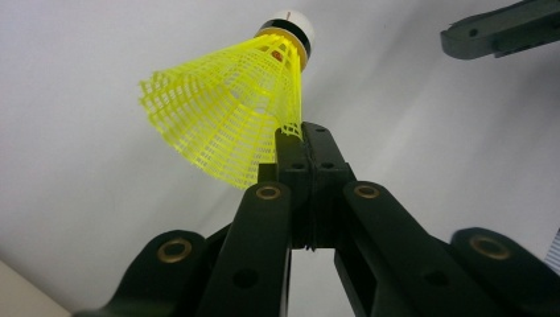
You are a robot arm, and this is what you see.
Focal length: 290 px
Find the depth of the surface at (151,229).
1) 7.1 inches
2) 4.5 inches
1
For this image, determine the depth of the surface at (433,82).
1) 2.2 inches
2) 4.3 inches
3) 16.9 inches
4) 8.5 inches
4
What's the camera's distance to the surface at (392,211)?
1) 2.7 inches
2) 0.9 inches
3) 1.5 inches
1
